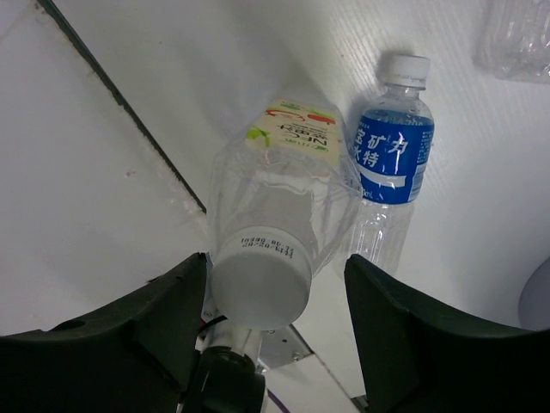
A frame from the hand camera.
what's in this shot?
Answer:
A gripper's dark jaws are around a clear plastic bottle, with a smaller blue-labelled bottle beside it on a white surface.
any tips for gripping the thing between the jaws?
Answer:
Close gently around it, since the clear plastic walls could buckle if squeezed hard.
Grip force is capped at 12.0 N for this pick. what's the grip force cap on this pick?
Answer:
The grip force cap is 12.0 N.
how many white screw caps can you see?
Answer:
There are two white screw caps in view.
Are the camera and the spot at pixel 28,305 more than 10 inches apart?
Answer:
Yes
What's the distance to the blue-labelled bottle located at 394,151 from the camera position (inches)? Just the number.
Answer:
10.4
